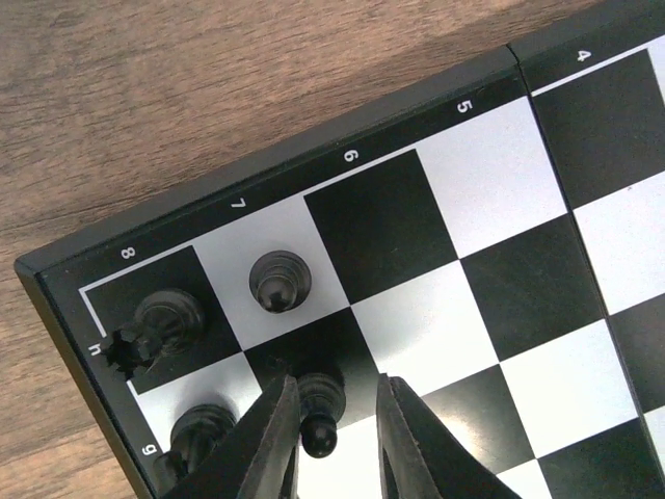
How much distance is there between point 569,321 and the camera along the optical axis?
0.111m

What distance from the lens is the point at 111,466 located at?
0.131m

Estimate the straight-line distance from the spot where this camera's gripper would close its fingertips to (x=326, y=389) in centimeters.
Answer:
1.1

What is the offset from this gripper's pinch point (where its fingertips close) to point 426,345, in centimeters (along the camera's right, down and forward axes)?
(2.4, -0.9, 1.6)

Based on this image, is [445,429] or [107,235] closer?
[445,429]

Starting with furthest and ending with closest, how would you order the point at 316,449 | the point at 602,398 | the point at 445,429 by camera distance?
the point at 602,398
the point at 316,449
the point at 445,429

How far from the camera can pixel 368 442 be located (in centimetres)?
11.4

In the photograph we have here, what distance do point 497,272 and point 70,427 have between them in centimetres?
13.9

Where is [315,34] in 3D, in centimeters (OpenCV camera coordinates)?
(-0.6, -6.3, 11.6)

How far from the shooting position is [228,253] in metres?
0.107

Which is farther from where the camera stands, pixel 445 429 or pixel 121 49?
pixel 121 49

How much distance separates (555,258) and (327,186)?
64 millimetres

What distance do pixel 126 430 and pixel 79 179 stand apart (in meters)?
0.074

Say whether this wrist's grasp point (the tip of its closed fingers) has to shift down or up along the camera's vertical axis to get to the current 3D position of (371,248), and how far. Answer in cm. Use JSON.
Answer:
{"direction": "up", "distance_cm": 3.6}

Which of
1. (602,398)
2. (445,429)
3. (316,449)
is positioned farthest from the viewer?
(602,398)

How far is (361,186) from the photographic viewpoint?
0.347 ft

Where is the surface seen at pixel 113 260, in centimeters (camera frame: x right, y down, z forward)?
(-5.8, 0.2, 10.6)

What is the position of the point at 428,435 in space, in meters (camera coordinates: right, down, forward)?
(0.015, 0.029, 0.065)

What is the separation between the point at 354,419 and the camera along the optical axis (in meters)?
0.113

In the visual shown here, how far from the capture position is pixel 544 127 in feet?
0.345

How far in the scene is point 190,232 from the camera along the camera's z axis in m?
0.106

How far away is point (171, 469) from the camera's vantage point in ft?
0.291

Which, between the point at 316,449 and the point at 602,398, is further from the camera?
the point at 602,398

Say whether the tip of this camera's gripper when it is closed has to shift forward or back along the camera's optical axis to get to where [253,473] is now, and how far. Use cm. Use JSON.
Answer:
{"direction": "back", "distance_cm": 3.7}

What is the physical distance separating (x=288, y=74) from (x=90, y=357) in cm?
9.6

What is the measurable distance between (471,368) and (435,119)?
0.068m

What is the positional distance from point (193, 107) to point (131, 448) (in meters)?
0.098
